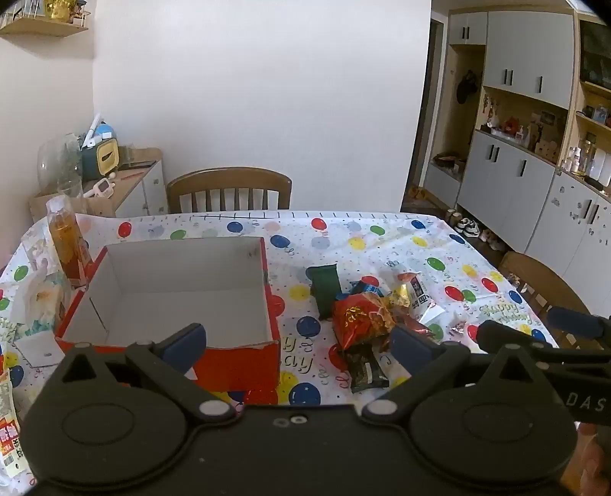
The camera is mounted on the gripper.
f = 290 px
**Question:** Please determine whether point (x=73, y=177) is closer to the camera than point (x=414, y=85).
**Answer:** Yes

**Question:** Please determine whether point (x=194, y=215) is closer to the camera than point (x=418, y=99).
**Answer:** Yes

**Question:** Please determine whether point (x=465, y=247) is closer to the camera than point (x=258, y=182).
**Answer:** Yes

